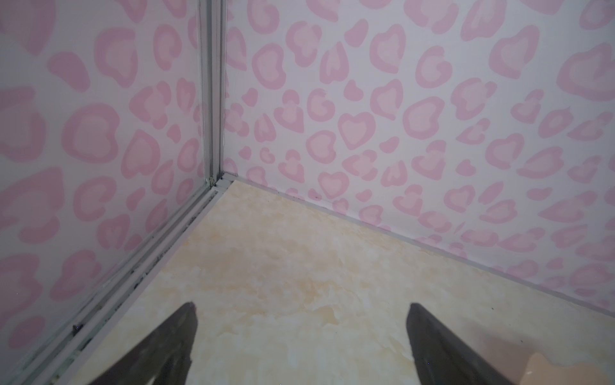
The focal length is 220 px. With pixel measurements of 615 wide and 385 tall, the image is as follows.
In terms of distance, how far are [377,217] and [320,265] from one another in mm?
215

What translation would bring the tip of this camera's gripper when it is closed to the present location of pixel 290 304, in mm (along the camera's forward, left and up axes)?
(245, 16, -115)

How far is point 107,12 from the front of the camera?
239mm

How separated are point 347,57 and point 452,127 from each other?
8.94 inches

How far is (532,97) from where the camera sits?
1.145 feet

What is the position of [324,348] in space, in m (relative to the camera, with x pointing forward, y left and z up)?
(0.304, -0.033, -0.208)

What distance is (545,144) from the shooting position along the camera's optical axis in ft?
1.24

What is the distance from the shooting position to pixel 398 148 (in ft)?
1.44

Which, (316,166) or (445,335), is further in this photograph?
(316,166)

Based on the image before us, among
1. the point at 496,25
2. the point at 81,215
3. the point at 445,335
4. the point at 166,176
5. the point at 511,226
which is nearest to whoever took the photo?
the point at 445,335

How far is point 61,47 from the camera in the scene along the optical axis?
0.21 metres

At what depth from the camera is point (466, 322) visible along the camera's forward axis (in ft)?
1.28

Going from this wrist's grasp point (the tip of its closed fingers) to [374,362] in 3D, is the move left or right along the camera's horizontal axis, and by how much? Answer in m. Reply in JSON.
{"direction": "right", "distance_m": 0.106}

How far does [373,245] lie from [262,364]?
1.000 feet

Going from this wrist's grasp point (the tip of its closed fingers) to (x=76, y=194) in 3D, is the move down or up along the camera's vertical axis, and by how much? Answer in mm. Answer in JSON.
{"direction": "up", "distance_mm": 47}

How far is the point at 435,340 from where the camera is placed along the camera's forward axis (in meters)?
0.07

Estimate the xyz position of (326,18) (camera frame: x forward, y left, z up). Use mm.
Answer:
(357, -42, 268)

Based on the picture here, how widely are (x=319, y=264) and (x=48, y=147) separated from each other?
389mm

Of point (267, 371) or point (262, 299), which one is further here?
point (262, 299)

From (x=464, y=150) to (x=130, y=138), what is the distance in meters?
0.57

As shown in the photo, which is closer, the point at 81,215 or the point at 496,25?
the point at 81,215

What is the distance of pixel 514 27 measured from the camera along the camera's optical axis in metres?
0.31

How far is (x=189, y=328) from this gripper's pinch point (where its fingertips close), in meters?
0.05

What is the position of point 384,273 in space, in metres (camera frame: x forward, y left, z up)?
(0.426, -0.164, -0.151)

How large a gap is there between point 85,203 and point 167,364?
312mm

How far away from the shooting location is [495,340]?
37.5cm

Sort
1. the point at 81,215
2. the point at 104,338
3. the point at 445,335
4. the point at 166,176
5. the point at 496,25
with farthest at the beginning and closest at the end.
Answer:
1. the point at 166,176
2. the point at 496,25
3. the point at 81,215
4. the point at 104,338
5. the point at 445,335
